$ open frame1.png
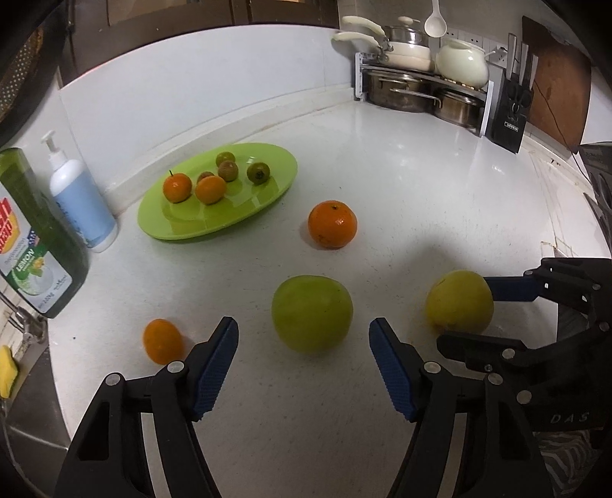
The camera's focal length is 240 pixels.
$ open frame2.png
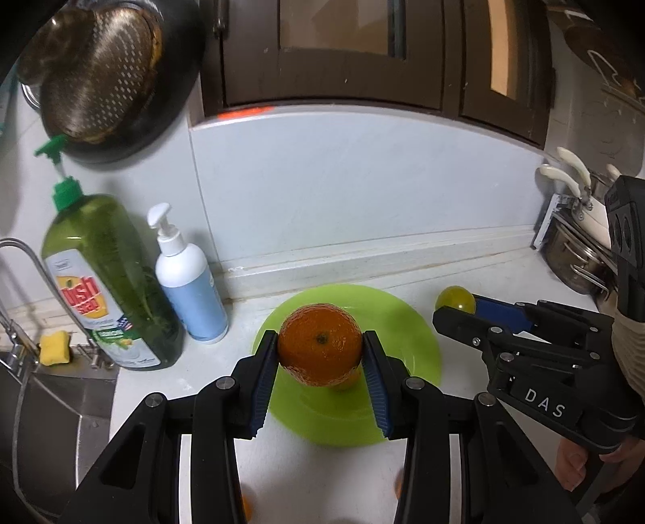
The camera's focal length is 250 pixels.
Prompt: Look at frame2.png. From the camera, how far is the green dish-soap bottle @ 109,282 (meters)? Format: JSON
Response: {"estimate_m": 0.169}

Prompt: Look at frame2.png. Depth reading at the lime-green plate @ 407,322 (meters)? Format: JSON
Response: {"estimate_m": 0.307}

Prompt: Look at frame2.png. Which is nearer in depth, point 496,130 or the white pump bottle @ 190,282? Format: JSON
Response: {"estimate": "white pump bottle @ 190,282"}

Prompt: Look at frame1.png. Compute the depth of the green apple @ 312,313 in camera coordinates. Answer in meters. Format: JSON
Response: {"estimate_m": 0.122}

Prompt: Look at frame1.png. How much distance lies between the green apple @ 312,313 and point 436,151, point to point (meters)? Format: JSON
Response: {"estimate_m": 0.401}

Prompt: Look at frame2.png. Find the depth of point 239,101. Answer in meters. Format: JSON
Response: {"estimate_m": 0.257}

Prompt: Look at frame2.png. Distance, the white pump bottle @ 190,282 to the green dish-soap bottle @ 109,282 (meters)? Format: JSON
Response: {"estimate_m": 0.087}

